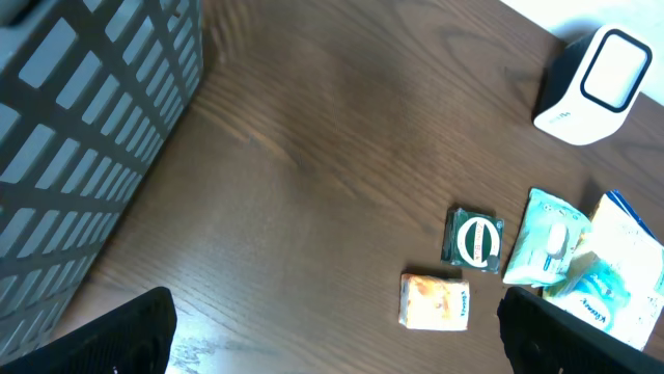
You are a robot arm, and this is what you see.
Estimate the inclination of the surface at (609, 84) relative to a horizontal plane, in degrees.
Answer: 20
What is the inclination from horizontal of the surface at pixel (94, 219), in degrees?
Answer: 86
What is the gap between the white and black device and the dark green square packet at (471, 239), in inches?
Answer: 6
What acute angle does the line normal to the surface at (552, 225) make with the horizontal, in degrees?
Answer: 59
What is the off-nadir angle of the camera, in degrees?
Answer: 15
